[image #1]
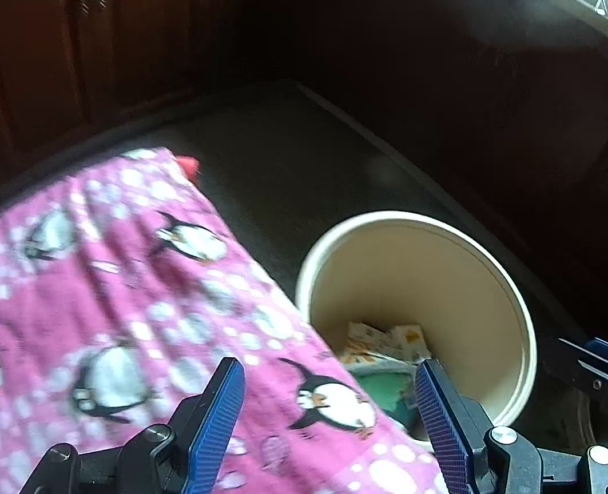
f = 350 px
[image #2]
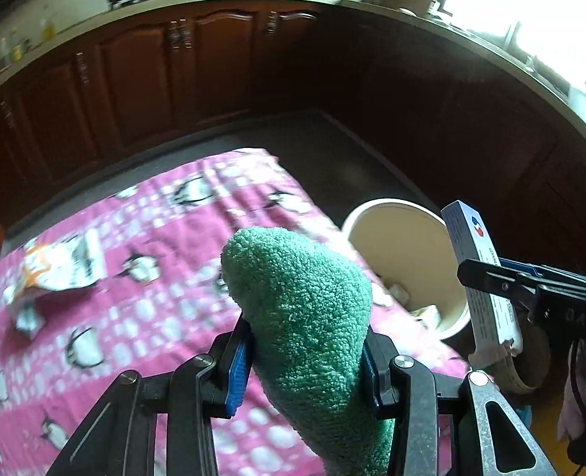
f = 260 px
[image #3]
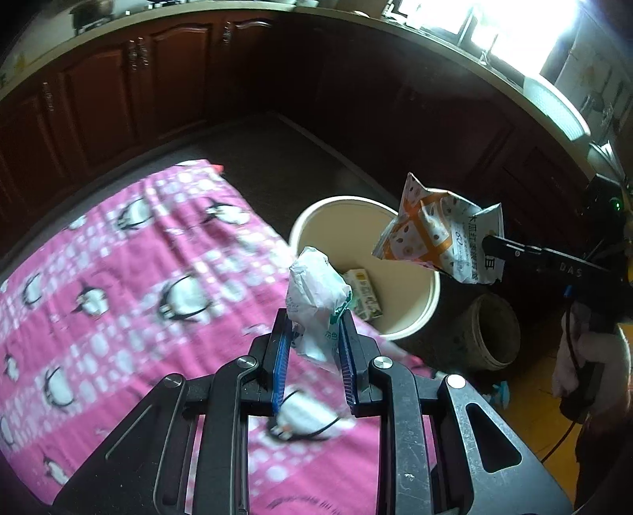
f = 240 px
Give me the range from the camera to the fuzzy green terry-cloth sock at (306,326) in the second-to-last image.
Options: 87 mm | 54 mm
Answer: 87 mm
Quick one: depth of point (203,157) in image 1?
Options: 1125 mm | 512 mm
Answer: 1125 mm
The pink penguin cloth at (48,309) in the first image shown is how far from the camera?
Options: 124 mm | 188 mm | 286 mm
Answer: 188 mm
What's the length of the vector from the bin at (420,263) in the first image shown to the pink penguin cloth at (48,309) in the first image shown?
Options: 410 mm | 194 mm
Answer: 410 mm
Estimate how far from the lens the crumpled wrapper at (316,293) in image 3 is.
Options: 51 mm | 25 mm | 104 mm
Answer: 104 mm
